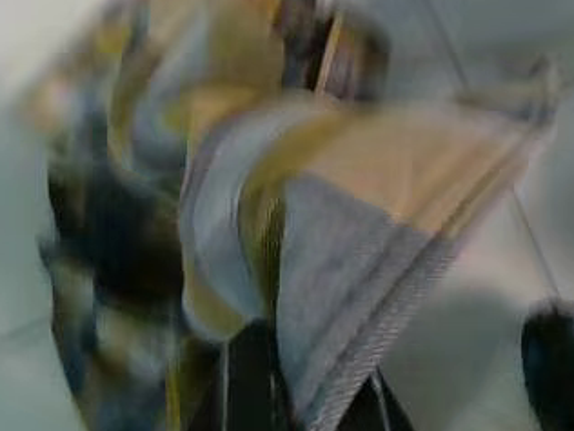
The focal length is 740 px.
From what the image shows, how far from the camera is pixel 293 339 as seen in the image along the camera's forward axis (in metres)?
0.08

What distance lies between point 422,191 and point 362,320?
0.02m

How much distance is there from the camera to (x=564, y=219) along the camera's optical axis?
72.5 cm

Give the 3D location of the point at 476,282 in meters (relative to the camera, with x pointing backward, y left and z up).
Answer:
(-0.716, -0.182, -0.066)

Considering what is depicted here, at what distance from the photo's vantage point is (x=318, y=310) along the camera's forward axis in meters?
0.08

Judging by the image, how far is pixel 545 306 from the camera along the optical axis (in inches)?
28.31

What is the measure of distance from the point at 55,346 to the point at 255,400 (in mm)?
656

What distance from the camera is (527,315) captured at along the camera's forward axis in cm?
71.8

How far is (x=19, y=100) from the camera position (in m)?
0.70

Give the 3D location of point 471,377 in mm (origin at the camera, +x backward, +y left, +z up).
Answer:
(-710, -177, -156)

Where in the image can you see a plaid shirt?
(258, 211)

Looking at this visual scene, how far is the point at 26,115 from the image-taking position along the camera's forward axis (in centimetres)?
70.3

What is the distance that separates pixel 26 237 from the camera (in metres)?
0.70
